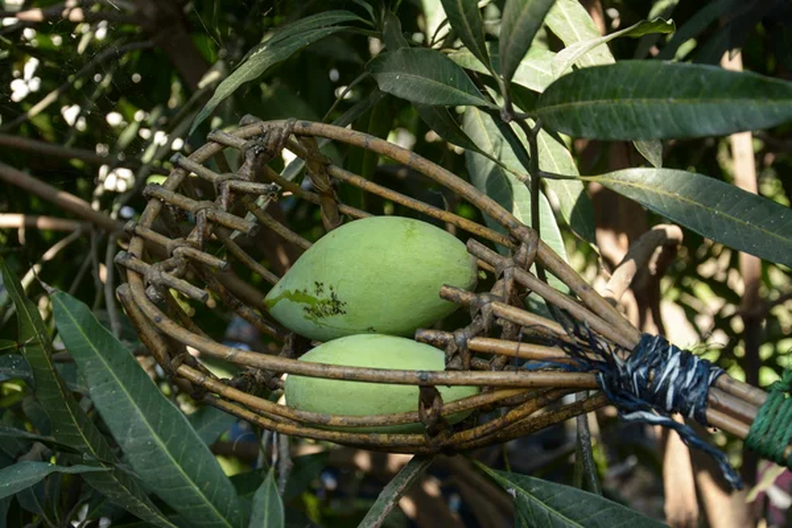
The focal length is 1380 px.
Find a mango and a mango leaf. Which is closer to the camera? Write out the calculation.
Mango: pixel (372, 280), depth: about 81.5 cm
Mango leaf: pixel (506, 181), depth: about 95.4 cm
Depths: 81.5 < 95.4
Closer: mango
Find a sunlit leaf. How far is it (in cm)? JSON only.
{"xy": [276, 53], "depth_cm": 88.4}
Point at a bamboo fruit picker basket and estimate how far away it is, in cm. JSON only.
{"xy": [460, 346], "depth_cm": 74.7}
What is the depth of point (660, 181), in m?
0.797
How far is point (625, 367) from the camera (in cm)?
69.9
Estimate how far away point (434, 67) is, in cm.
82.2
